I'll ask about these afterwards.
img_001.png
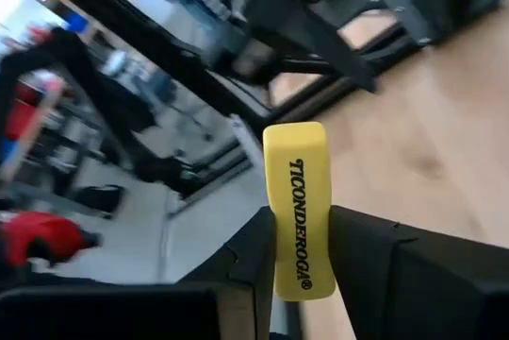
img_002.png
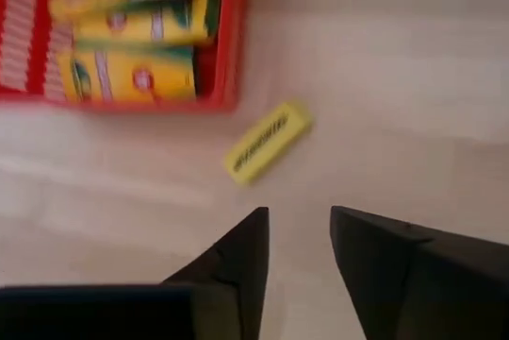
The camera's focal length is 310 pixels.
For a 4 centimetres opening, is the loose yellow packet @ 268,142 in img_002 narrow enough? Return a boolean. True
